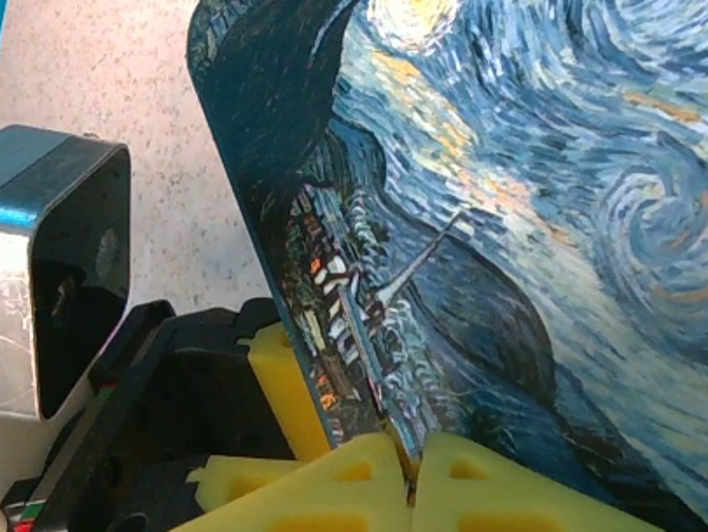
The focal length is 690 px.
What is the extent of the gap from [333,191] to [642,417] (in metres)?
0.066

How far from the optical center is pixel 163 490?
136 millimetres

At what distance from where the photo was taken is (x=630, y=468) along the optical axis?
0.259ft

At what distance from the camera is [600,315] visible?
8.4 centimetres

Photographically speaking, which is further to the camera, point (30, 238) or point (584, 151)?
point (30, 238)

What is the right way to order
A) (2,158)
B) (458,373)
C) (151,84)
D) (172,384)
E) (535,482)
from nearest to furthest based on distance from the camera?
1. (535,482)
2. (458,373)
3. (2,158)
4. (172,384)
5. (151,84)

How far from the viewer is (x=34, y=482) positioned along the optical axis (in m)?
0.147

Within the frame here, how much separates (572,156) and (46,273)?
0.084 meters

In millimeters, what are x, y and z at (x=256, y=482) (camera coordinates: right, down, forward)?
(-18, 40, 133)

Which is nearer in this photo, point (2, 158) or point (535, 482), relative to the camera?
point (535, 482)

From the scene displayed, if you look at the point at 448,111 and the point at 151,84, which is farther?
the point at 151,84

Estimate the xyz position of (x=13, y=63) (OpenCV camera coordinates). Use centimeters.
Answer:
(-26.2, -15.6, 53.5)

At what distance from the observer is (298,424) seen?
169 mm

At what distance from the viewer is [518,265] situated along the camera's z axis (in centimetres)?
9.4

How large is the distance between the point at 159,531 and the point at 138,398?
0.125 ft

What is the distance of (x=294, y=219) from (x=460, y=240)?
0.135 feet

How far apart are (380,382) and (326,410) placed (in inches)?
0.58

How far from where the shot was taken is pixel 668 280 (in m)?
0.077

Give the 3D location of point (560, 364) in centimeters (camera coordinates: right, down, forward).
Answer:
(2.7, 1.3, 8.8)

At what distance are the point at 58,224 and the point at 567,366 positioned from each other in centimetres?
8.3

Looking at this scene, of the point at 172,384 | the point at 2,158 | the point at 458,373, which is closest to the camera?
the point at 458,373

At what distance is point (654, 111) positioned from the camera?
0.079 m

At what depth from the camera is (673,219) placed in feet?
0.251
